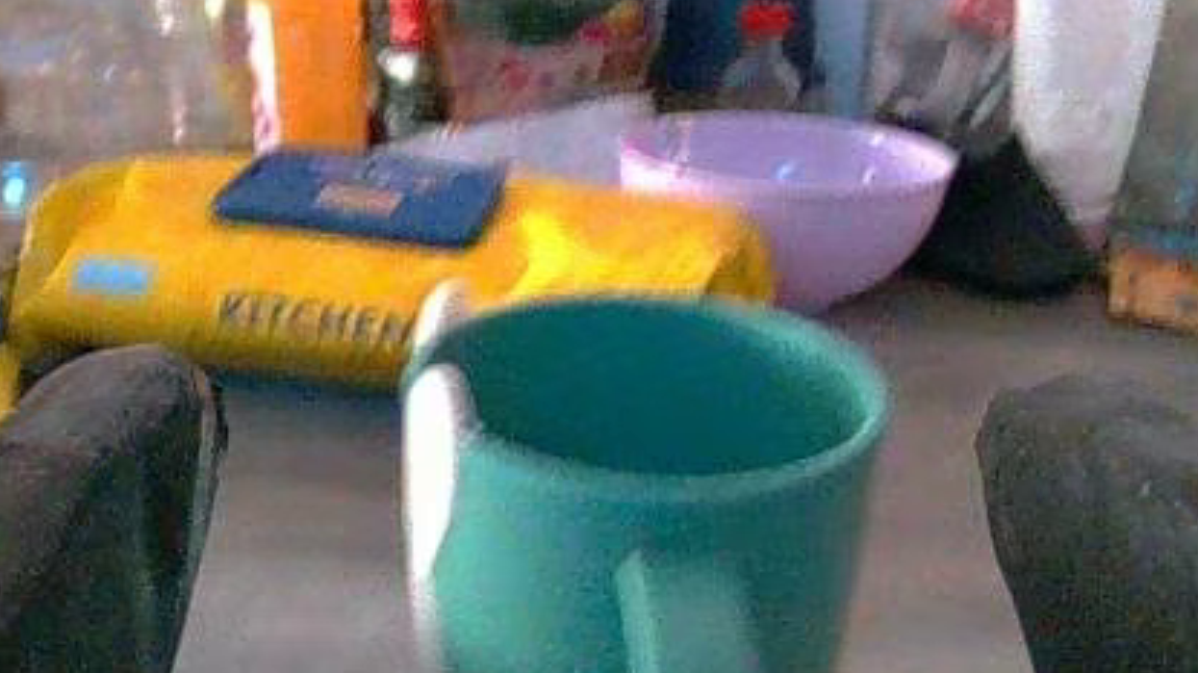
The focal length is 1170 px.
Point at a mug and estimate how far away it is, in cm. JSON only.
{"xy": [630, 556], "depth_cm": 16.7}
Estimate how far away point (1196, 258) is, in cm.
51.5
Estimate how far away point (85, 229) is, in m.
0.391
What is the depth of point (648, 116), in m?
0.557
